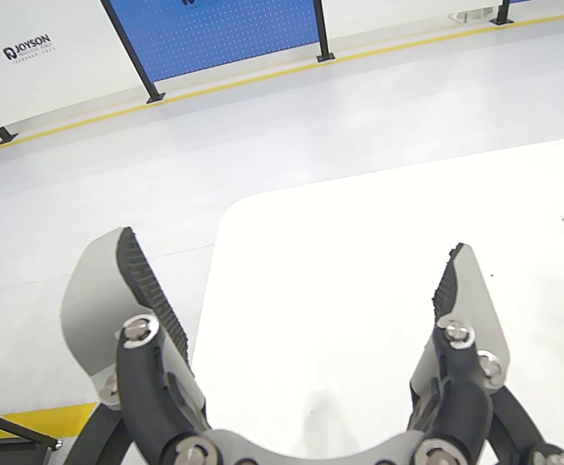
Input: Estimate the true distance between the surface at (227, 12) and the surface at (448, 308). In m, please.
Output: 2.806 m
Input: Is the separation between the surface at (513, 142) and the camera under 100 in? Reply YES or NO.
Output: YES
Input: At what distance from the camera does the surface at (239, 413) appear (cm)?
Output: 26.0 cm
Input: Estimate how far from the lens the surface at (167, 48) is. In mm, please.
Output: 2506 mm
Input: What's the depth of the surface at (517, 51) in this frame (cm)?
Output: 208.6 cm
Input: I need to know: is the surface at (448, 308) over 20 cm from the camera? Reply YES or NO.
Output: NO
